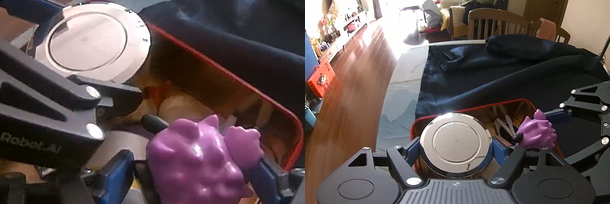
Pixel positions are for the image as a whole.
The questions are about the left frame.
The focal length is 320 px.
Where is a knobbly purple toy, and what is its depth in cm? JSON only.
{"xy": [196, 172], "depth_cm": 11.9}
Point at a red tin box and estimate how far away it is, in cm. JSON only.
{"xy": [293, 133], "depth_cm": 19.2}
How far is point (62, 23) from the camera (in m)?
0.189
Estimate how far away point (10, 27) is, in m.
1.262
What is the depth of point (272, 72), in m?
0.253
